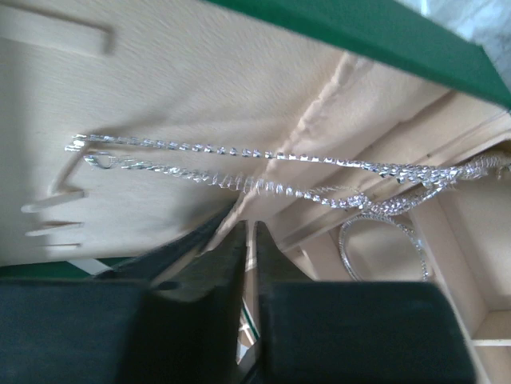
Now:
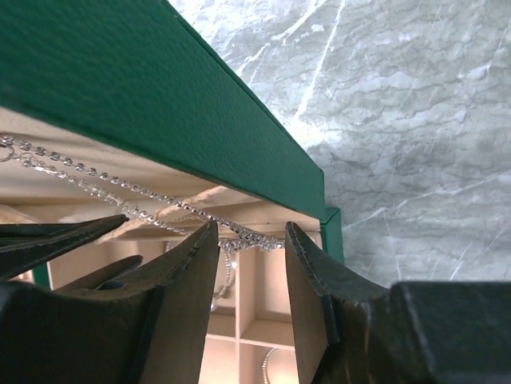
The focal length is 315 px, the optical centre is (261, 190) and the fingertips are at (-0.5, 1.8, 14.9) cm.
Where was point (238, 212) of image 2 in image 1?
[377, 155]
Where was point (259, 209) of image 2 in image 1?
[404, 138]
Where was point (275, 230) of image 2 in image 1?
[444, 159]
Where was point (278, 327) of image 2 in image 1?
out of view
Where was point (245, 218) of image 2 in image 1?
[392, 161]
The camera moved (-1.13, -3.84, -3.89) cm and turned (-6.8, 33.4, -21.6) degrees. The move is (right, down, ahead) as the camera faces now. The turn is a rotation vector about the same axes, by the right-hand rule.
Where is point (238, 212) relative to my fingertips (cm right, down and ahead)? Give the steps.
Same point in image 1: (377, 155)
Lens distortion: small
Without the rotation = (377, 155) rotated by (6.8, -33.4, 21.6) degrees = (203, 129)
Parallax in y = 129 − 212 = -83 px
Pixels from centre = 129 − 190 = -61 px
Depth = (focal length × move down − pixels from centre × move ahead) ÷ parallax = (315 × (-3.84) − (-61) × (-3.89)) ÷ (-83) = (-1209.6 − 237.29) ÷ (-83) = -1446.89 ÷ (-83) = 17.4 cm
Right of the camera = (x − centre x) × depth ÷ focal length = (238 − 261) × 17.4 ÷ 315 = -1.3 cm
Down from the camera = (y − centre y) × depth ÷ focal length = (212 − 190) × 17.4 ÷ 315 = 1.2 cm
From the fingertips = (right, down, depth) − fingertips = (-1.3, 1.2, 17.4) − (-0.5, 1.8, 14.9) = (-0.8, -0.6, 2.5) cm
Between the fingers? no
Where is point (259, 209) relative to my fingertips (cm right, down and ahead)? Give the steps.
Same point in image 1: (404, 138)
Lens distortion: small
Without the rotation = (404, 138) rotated by (6.8, -33.4, 21.6) degrees = (231, 125)
Parallax in y = 125 − 209 = -84 px
Pixels from centre = 125 − 190 = -65 px
Depth = (focal length × move down − pixels from centre × move ahead) ÷ parallax = (315 × (-3.84) − (-65) × (-3.89)) ÷ (-84) = (-1209.6 − 252.85) ÷ (-84) = -1462.45 ÷ (-84) = 17.4 cm
Right of the camera = (x − centre x) × depth ÷ focal length = (259 − 261) × 17.4 ÷ 315 = -0.1 cm
Down from the camera = (y − centre y) × depth ÷ focal length = (209 − 190) × 17.4 ÷ 315 = 1.0 cm
From the fingertips = (right, down, depth) − fingertips = (-0.1, 1.0, 17.4) − (-0.5, 1.8, 14.9) = (0.4, -0.8, 2.5) cm
Between the fingers? no
